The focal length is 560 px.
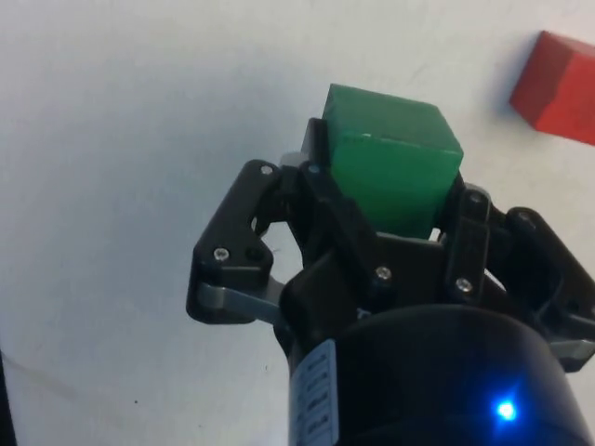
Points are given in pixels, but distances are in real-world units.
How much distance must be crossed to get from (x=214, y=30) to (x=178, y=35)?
2.3 centimetres

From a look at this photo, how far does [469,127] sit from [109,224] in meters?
0.274

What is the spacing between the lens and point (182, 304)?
1.569 ft

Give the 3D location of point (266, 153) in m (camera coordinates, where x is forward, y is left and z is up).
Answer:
(0.403, 0.024, 0.057)

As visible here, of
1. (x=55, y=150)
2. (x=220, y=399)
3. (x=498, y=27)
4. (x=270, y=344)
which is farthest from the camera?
(x=220, y=399)

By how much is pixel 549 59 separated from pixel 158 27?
0.240 metres

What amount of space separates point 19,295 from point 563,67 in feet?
1.417

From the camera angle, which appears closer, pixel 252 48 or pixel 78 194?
pixel 252 48

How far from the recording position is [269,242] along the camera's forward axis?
44.3 centimetres

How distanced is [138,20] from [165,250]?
0.569 ft

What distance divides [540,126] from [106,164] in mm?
290

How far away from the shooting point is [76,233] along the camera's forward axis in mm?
437

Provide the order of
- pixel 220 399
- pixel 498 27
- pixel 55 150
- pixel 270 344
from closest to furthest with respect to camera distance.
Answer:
pixel 498 27 < pixel 55 150 < pixel 270 344 < pixel 220 399

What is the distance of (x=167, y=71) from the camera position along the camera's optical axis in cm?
37.0

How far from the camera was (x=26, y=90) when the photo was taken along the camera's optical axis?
0.376 meters

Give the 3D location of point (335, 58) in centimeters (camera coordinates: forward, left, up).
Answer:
(36.7, -2.3, 11.3)

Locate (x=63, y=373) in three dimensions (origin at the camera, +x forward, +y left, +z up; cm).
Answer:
(52.0, 21.5, -12.9)

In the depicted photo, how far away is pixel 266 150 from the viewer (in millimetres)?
402

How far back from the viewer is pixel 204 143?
1.308ft

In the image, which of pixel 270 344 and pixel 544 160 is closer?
pixel 544 160

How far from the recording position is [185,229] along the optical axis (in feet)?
1.436

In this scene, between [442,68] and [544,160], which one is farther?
[544,160]

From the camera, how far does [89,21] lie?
1.158 ft
